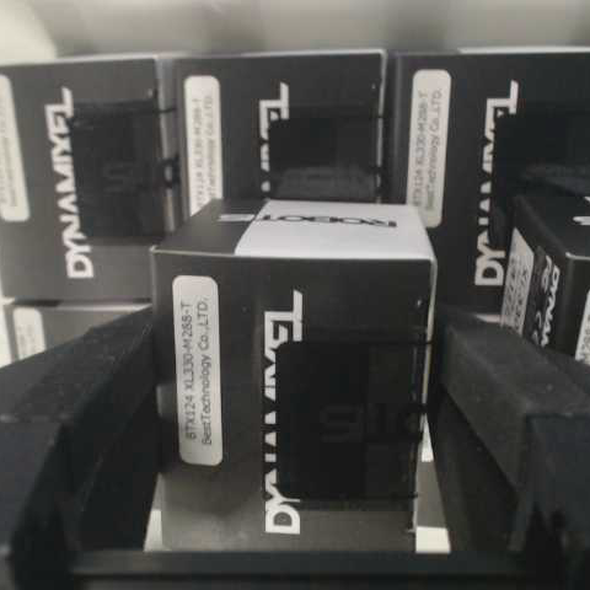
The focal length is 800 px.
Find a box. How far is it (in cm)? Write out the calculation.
Position in the image: (78, 138)
Opposite edges: (69, 60), (84, 299)
Apparent size = sqrt((84 - 69)^2 + (299 - 60)^2) = 239 px
Real size: about 5.3 cm
Distance from the camera = focal length * real size / apparent size = 800 * 5.3 / 239 = 17.7 cm
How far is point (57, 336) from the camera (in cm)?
19.1
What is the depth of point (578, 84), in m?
0.162
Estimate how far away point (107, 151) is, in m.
0.175
